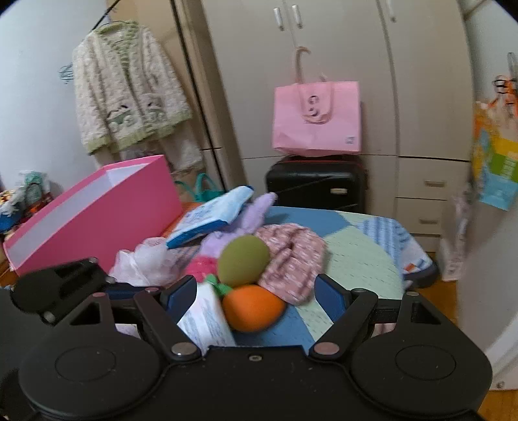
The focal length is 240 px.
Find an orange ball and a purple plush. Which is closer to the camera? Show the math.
Orange ball: pixel (253, 308), depth ≈ 18.2 cm
Purple plush: pixel (249, 217), depth ≈ 28.6 cm
Compare the depths: 18.2 < 28.6
Answer: orange ball
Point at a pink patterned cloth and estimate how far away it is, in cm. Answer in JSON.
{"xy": [291, 256], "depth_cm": 21.9}
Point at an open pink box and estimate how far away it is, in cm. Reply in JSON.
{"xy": [94, 210], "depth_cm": 25.6}
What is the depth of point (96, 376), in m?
0.038
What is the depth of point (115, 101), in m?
0.822
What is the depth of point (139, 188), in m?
0.324
